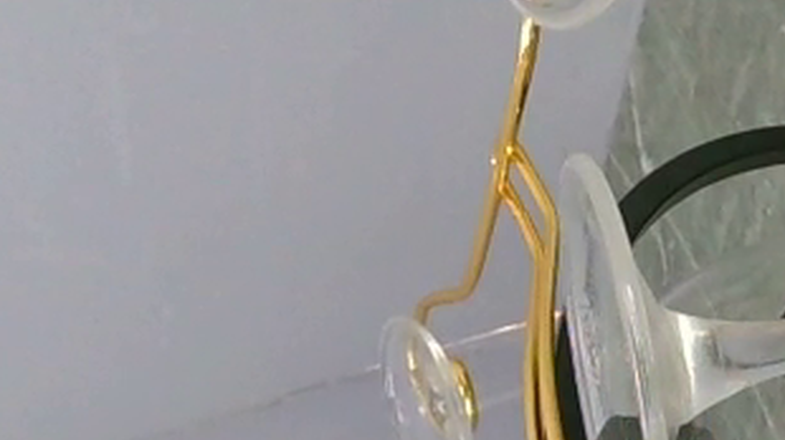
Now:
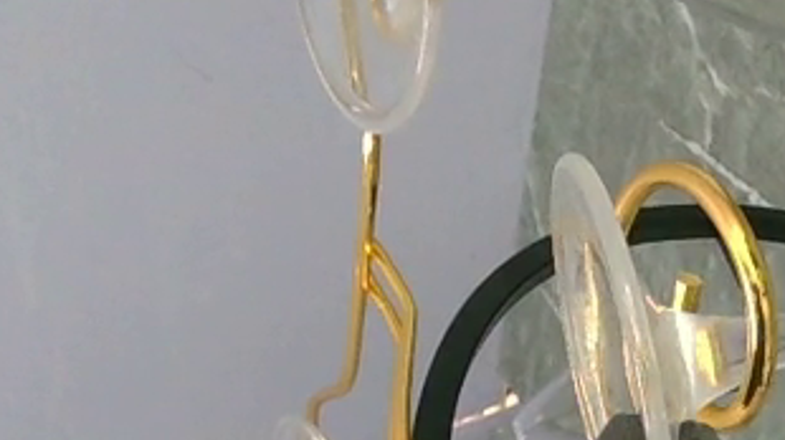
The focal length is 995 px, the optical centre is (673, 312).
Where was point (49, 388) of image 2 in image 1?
[142, 257]
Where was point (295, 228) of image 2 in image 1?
[392, 112]
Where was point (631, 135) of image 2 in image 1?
[749, 39]
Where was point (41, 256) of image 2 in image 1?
[141, 124]
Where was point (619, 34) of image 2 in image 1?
out of view
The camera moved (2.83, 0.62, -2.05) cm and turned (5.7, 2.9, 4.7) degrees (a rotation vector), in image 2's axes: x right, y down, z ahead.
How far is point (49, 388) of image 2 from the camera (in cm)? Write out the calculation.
Match in image 1: (142, 257)
Lens distortion: too large to triangulate
Estimated depth ≈ 54.7 cm
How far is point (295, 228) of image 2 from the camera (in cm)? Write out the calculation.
Match in image 1: (392, 112)
Lens distortion: small
Corrected for the turn = (392, 112) rotated by (-5.7, -2.9, -4.7) degrees = (330, 237)
Disparity in x = 330 - 295 = 35 px
Pixels from centre = 330 - 673 = -343 px
Depth = (focal length × move right - pixels from centre × move ahead) / disparity = (995 × 2.83 - (-343) × (-2.05)) / 35 = (2815.85 - 703.15) / 35 = 2112.7 / 35 = 60.4 cm
